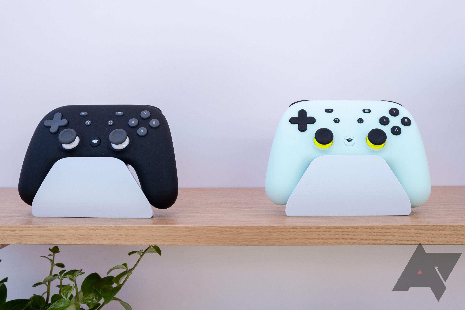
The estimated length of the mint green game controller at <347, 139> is 14.9 cm.
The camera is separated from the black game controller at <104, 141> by 40.6 cm.
